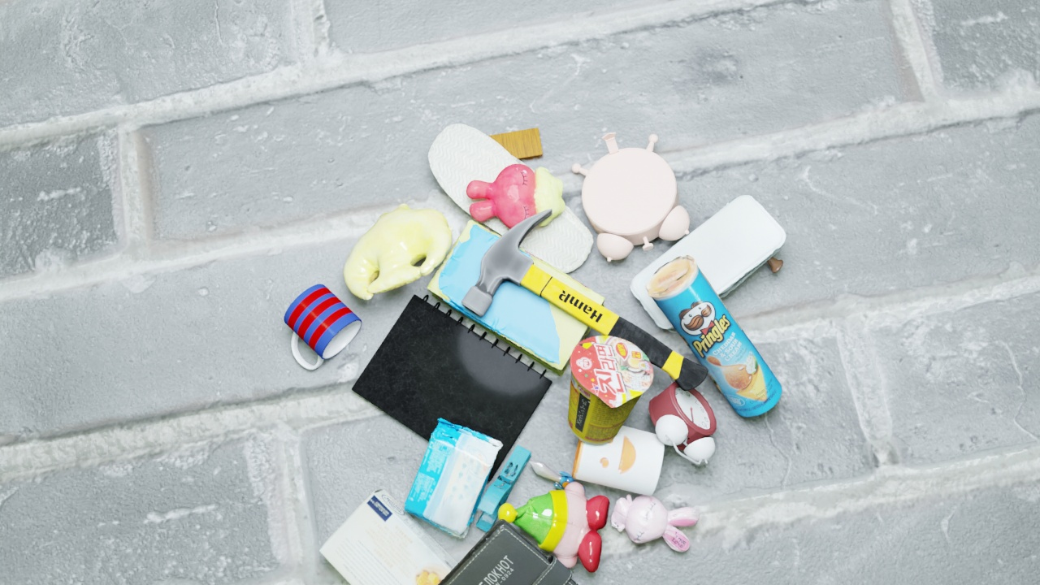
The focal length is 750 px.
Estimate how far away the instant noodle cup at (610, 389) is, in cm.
91.9
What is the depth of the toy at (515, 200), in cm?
101.6
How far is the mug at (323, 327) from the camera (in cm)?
104.0
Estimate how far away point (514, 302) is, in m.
0.99
